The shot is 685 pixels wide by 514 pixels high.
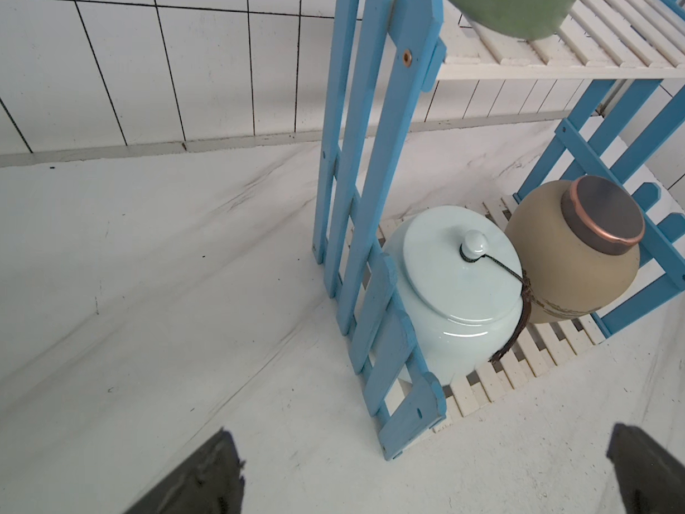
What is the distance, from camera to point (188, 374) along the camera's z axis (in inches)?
13.38

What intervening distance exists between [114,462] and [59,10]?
33.4 cm

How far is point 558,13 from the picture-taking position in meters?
0.16

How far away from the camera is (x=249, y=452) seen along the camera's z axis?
0.32m

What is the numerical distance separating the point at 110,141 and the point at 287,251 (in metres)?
0.22

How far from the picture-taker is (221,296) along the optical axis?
1.233 ft

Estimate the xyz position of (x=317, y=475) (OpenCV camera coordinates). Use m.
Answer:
(-0.016, 0.159, 0.313)

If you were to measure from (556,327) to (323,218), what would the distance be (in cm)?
29.3

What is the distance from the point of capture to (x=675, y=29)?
0.23 m

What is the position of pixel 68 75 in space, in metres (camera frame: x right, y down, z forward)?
(-0.243, -0.157, 0.390)

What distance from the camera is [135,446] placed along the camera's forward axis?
31.2cm

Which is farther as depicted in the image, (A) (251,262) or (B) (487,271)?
(A) (251,262)

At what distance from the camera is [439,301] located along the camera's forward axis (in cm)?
24.7

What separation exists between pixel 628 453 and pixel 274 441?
0.943 feet

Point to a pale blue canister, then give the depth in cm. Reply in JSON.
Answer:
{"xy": [449, 294], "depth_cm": 25.0}

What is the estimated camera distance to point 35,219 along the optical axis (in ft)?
1.27

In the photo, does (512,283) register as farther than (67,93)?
No

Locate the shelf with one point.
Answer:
[374, 86]

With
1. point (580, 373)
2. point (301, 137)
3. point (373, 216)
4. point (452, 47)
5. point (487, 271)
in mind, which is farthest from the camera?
point (301, 137)
